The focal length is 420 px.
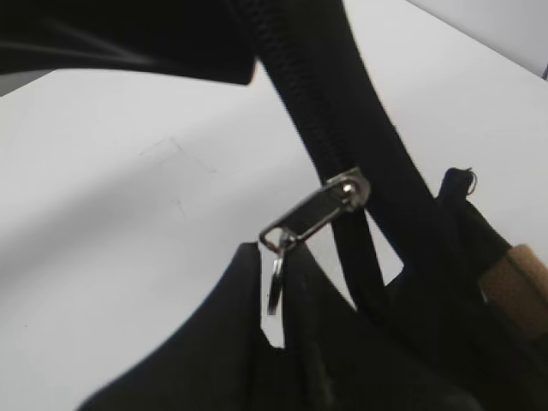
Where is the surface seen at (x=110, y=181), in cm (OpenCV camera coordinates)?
(-15.9, -0.8, 40.6)

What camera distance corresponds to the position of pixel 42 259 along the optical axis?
37.3 centimetres

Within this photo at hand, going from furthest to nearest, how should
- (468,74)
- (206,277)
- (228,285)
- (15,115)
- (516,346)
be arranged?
(15,115), (468,74), (206,277), (516,346), (228,285)

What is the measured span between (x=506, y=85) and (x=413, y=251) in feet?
1.183

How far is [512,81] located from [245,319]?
1.348ft

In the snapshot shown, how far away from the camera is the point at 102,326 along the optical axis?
0.333 metres

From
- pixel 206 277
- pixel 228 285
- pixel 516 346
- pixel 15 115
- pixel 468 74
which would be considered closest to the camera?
pixel 228 285

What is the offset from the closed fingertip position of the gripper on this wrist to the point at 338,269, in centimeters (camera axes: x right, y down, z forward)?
(5.0, 3.7, 20.8)

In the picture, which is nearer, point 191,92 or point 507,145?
point 507,145

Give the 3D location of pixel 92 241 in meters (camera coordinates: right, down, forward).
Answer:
(-0.162, 0.046, 0.375)

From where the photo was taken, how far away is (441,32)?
0.444 metres

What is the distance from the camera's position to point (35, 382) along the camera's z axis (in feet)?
1.046

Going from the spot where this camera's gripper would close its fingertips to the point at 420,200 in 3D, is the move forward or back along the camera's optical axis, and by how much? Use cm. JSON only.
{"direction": "back", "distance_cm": 2.1}

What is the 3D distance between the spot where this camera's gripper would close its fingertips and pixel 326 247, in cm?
22.3

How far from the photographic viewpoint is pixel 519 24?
0.409 m

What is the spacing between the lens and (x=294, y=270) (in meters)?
0.100

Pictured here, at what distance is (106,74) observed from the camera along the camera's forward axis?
1.593 ft

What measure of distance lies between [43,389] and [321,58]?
34.4 centimetres

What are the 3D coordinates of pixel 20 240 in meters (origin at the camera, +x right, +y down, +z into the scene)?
(-0.233, 0.046, 0.386)

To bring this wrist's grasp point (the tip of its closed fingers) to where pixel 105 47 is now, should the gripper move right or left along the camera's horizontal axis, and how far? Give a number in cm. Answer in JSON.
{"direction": "left", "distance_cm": 3.5}

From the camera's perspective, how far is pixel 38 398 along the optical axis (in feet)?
1.027

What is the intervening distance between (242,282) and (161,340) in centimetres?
25.8

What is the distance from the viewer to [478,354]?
0.123 meters

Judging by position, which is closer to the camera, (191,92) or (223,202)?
(223,202)

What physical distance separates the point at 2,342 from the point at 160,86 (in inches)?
11.13

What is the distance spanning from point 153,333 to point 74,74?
13.01 inches

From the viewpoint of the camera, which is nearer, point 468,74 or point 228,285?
point 228,285
